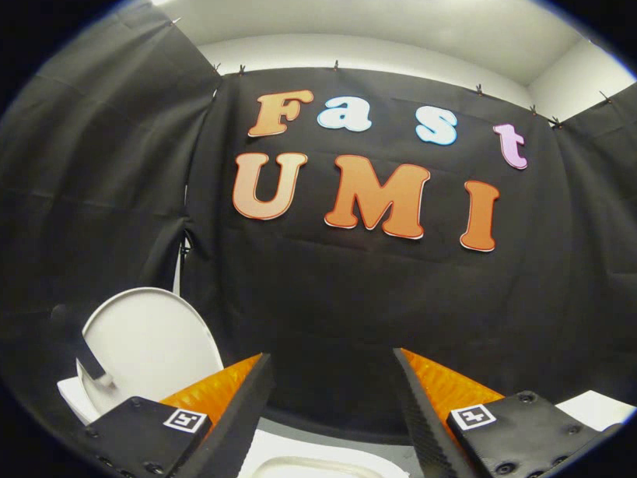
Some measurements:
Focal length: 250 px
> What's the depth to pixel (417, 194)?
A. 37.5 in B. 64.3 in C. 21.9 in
A. 37.5 in
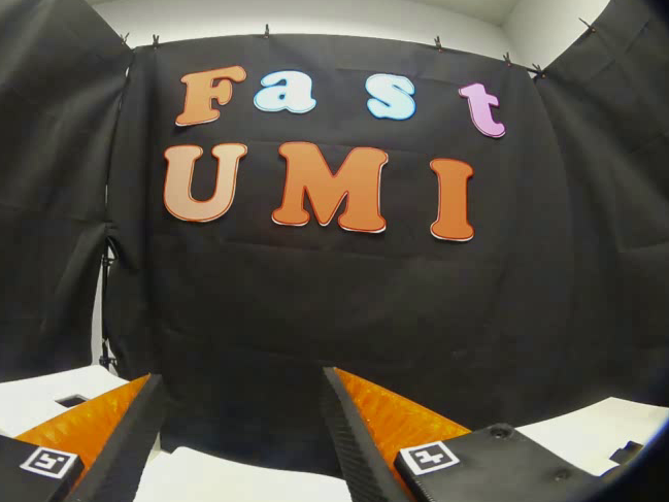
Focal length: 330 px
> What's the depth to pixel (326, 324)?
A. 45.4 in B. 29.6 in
A. 45.4 in
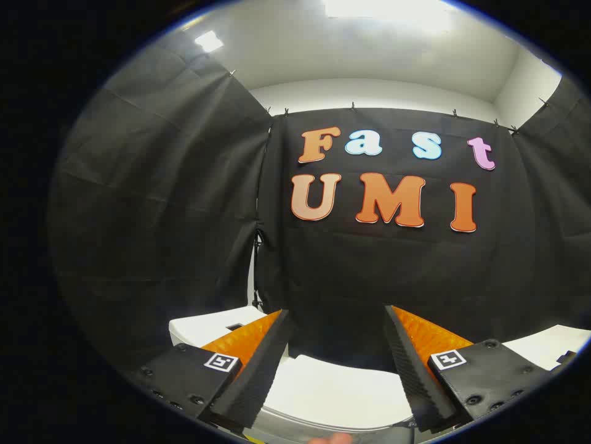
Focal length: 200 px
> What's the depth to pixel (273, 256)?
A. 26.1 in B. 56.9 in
B. 56.9 in
